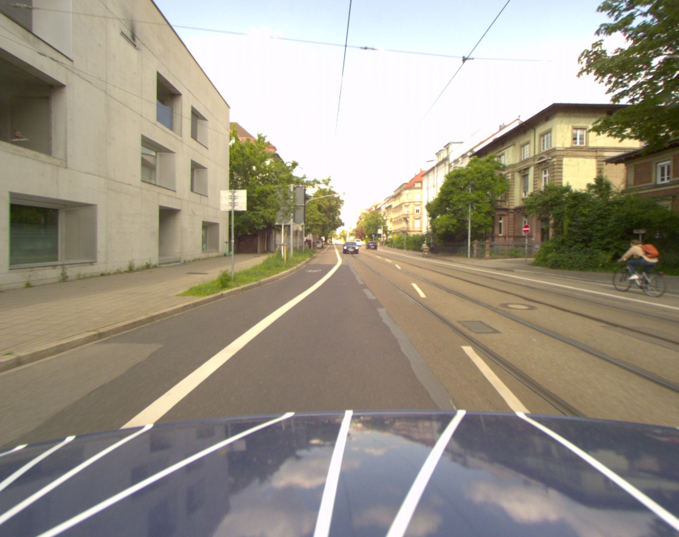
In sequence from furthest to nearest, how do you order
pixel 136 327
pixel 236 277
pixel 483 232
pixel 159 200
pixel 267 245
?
pixel 267 245, pixel 483 232, pixel 159 200, pixel 236 277, pixel 136 327

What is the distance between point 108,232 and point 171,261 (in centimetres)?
512

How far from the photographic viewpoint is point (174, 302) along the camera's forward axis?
29.5ft

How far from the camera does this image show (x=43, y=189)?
33.5 ft

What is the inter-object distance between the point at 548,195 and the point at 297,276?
1641 centimetres

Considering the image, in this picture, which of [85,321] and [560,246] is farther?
[560,246]

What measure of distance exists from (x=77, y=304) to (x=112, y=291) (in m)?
1.88

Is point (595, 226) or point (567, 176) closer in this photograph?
point (595, 226)

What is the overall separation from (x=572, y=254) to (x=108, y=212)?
23.0m

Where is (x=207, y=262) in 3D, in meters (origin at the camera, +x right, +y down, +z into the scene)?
(-8.29, -0.43, 21.31)

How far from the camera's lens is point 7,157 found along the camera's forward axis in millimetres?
9069

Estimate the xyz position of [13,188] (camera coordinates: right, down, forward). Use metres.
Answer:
(-8.95, -2.21, 9.31)

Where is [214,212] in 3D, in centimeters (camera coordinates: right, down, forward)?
(-895, -406, 2404)

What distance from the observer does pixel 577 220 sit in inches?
704

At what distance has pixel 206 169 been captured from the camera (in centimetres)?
2232

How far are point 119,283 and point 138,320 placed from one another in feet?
19.6

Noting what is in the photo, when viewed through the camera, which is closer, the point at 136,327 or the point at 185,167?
the point at 136,327

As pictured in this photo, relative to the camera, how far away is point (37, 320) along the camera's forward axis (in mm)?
6958

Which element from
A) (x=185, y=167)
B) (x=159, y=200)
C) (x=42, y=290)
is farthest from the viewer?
(x=185, y=167)

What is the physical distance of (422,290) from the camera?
10804mm

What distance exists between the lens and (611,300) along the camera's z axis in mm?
9399

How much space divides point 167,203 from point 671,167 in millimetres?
31506

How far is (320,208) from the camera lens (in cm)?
5107
